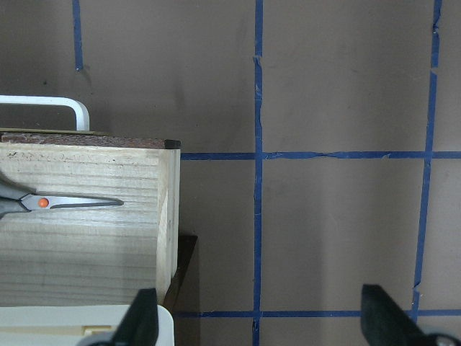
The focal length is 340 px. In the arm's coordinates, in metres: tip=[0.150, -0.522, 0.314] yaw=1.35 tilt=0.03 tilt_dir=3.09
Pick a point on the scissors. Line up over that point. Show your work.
Scissors: pixel (16, 198)
Spot straight below the gripper: (242, 195)
Gap right in the image ≈ -0.239 m
Gap up in the image ≈ 0.021 m
Image right, in the arm's axes = (cos(yaw), sin(yaw)) = (cos(1.35), sin(1.35)) = (0.219, 0.976)
Image up, in the arm's axes = (-sin(yaw), cos(yaw)) = (-0.976, 0.219)
Move = gap right * image right + gap up * image up = -0.239 * (0.219, 0.976) + 0.021 * (-0.976, 0.219) = (-0.073, -0.229) m
New position = tip + move = (0.150, -0.522) + (-0.073, -0.229) = (0.077, -0.751) m
Distance to move = sqrt((-0.073)^2 + (-0.229)^2) = 0.240 m
Lined up already (within 0.02 m)? 0.240 >= 0.02, so no
